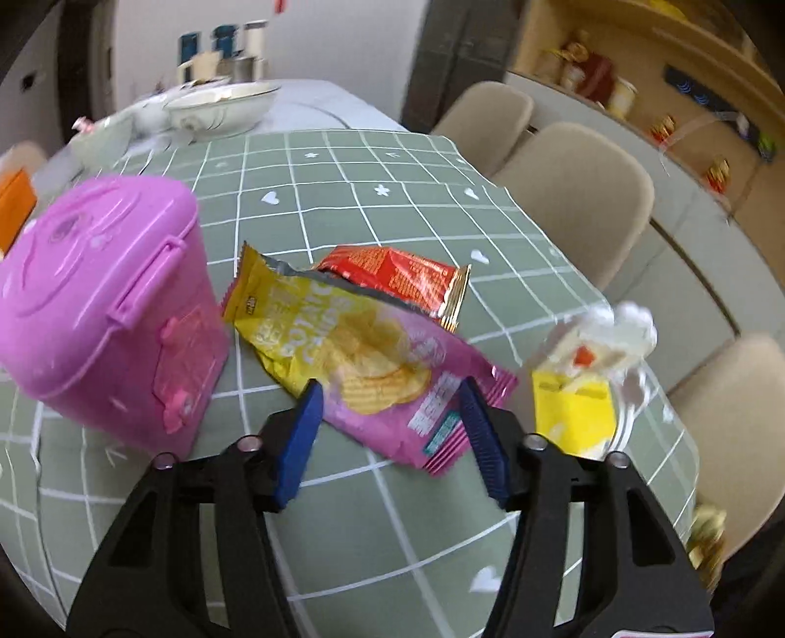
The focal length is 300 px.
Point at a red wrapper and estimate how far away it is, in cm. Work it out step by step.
Location: (403, 274)
Endpoints: (320, 262), (463, 299)
Span in pixels = sqrt((463 - 320)^2 + (299 - 262)^2) = 148 px
Real span: about 8.0 cm
Distance = focal length * real span / span in pixels = 300 * 8.0 / 148 = 16.2 cm
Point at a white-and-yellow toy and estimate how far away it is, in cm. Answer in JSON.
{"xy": [583, 372], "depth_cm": 11.8}
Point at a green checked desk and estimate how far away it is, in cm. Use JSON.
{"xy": [392, 206], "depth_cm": 24.4}
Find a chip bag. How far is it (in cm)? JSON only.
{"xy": [363, 358], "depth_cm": 12.4}
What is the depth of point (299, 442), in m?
0.082
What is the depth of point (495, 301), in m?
0.193
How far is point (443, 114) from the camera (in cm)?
128.6
